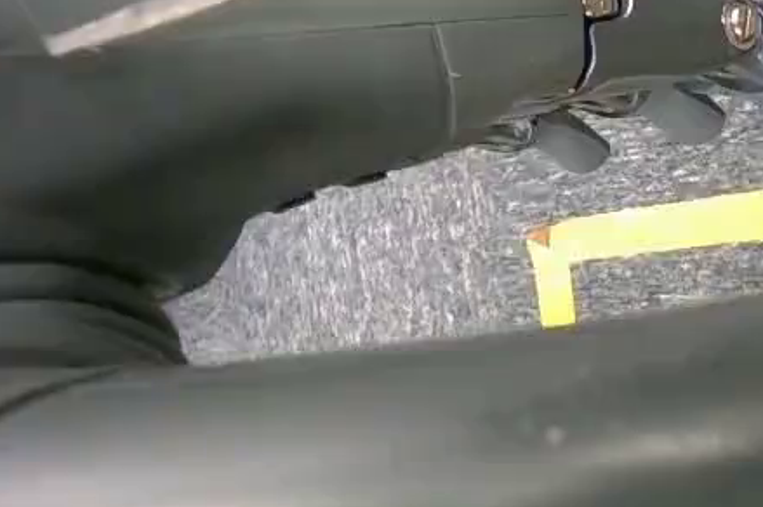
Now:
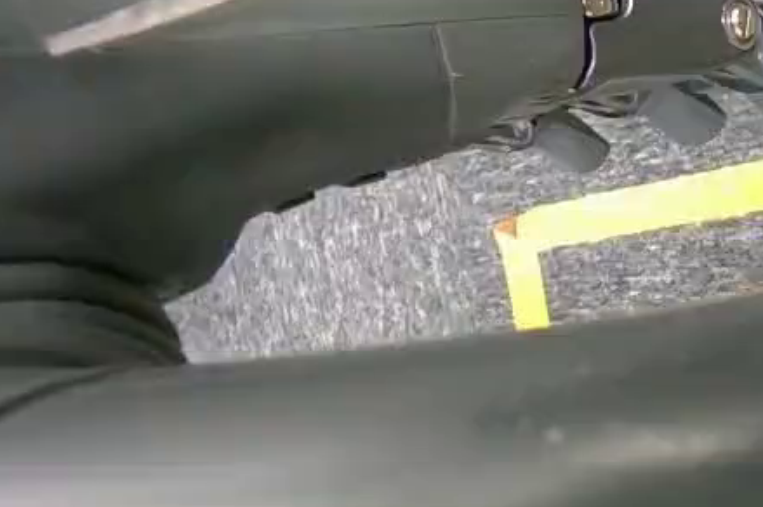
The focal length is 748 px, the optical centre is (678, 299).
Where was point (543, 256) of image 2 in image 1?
[574, 267]
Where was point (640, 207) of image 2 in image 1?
[675, 224]
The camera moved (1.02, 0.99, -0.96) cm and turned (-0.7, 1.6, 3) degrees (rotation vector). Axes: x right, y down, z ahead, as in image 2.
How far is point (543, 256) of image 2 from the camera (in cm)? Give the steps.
Match in image 1: (574, 267)
Lens distortion: small
Without the rotation = (574, 267) rotated by (0.7, -1.6, -3) degrees = (551, 264)
Parallax in x = 551 - 543 = 8 px, too small to triangulate
Depth ≈ 77.2 cm
